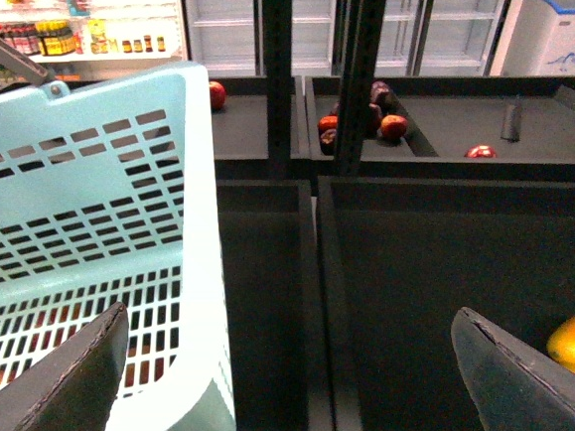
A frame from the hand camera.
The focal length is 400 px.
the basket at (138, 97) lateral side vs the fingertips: left
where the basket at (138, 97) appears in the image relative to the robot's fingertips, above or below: above
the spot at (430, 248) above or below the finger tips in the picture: above
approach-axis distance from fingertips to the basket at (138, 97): 25.9 cm
